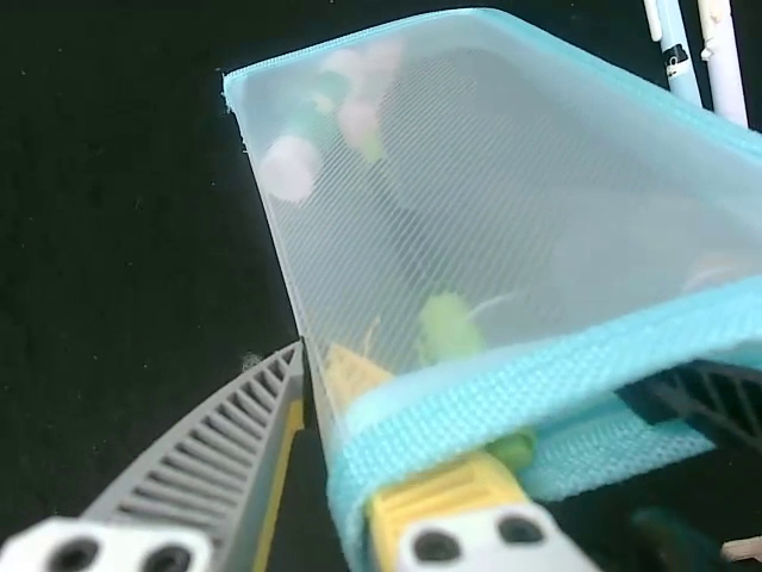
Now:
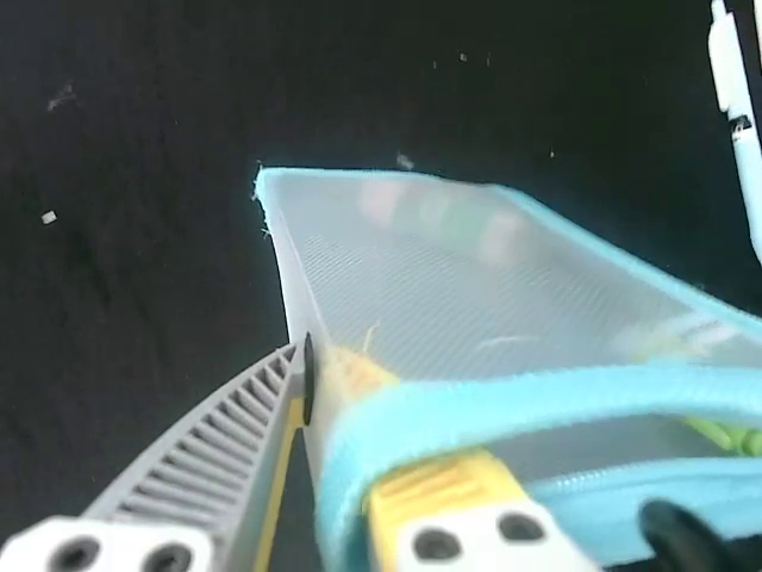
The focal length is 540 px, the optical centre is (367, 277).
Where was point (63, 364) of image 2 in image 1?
out of view
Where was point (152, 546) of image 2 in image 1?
on the gripper
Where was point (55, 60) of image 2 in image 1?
out of view
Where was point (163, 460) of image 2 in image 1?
on the gripper
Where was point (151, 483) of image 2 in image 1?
on the gripper
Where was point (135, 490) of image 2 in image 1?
on the gripper
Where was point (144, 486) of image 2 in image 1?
on the gripper
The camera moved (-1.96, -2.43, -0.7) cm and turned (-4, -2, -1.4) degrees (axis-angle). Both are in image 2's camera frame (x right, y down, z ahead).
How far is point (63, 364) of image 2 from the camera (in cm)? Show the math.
Same point in image 1: out of view, so can't triangulate
Estimated depth ≈ 27.0 cm
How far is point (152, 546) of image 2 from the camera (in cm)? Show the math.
Same point in image 1: it moves with the camera, so can't triangulate
Estimated depth ≈ 7.0 cm
